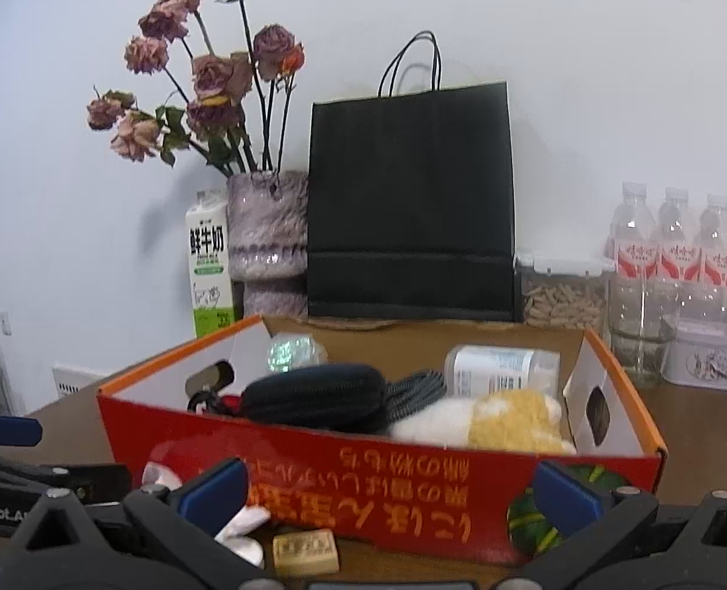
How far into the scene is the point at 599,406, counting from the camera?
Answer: 27 centimetres
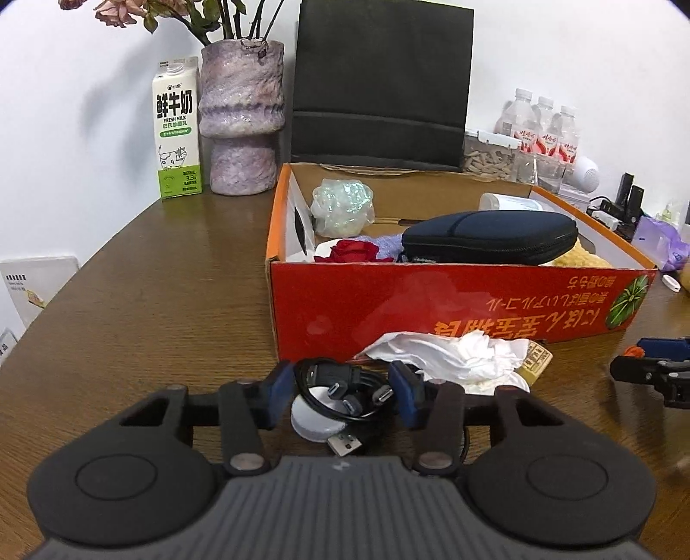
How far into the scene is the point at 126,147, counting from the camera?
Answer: 49 centimetres
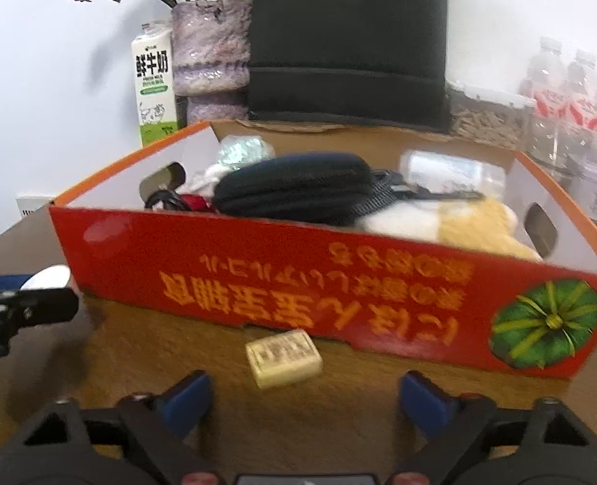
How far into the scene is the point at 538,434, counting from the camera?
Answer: 6 centimetres
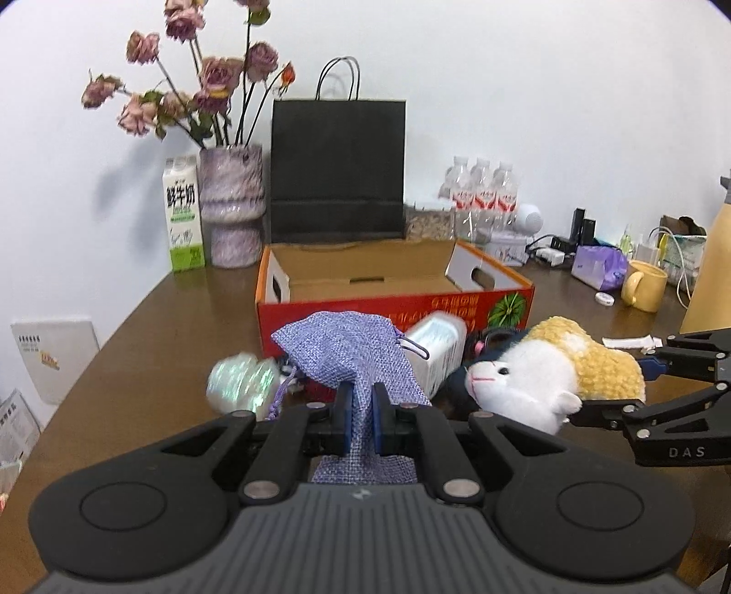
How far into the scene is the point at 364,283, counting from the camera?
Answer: 58 centimetres
